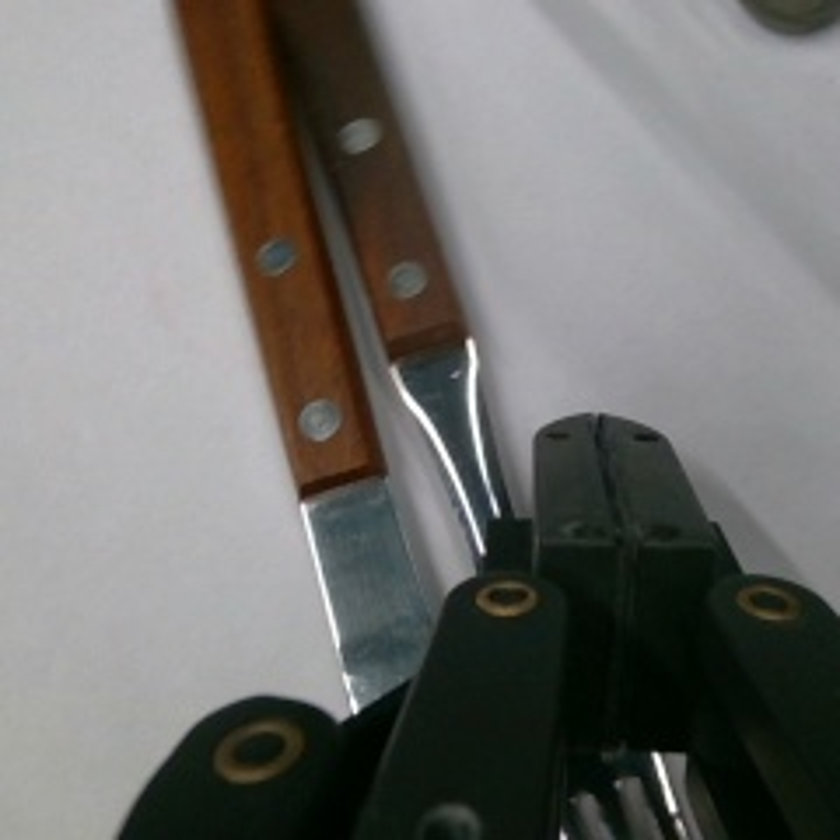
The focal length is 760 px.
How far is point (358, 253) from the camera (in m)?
0.121
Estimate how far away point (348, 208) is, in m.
0.123
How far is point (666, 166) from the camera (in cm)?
12.7
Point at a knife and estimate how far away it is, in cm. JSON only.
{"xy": [362, 551], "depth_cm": 11.0}
